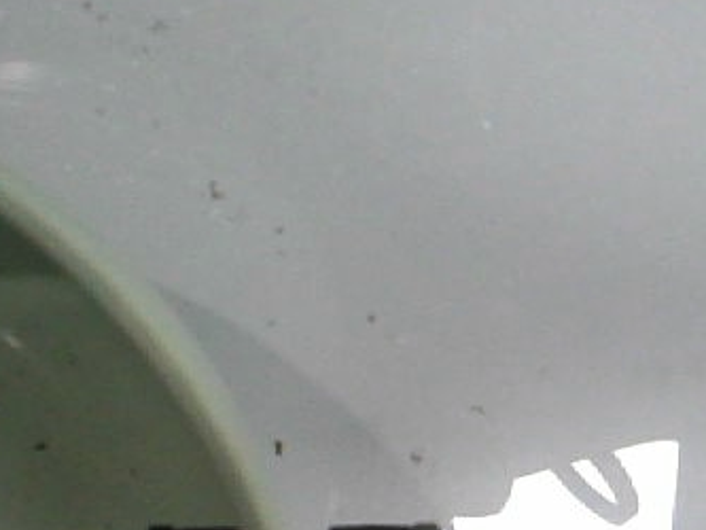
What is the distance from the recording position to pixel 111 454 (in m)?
0.146

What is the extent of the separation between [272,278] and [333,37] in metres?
0.034

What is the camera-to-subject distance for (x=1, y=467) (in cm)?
14.6

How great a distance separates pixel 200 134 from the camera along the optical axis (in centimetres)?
14.5

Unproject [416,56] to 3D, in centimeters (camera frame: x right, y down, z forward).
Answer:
(0.8, -2.8, 14.4)

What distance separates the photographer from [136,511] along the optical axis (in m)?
0.147

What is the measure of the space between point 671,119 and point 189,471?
3.22 inches

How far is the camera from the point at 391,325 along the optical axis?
0.149m

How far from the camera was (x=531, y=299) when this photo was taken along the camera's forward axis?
14.8cm

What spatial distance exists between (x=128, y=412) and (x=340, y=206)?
42mm

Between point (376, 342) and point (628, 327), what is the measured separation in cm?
3.5

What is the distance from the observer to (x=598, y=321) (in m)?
0.149

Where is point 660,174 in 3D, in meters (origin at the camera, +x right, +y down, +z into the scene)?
(0.041, -0.012, 0.146)

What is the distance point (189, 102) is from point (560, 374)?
64 millimetres

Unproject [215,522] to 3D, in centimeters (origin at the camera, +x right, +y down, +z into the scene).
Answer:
(-2.0, 3.7, 14.7)

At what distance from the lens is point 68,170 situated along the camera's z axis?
0.476 feet

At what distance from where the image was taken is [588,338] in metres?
0.149
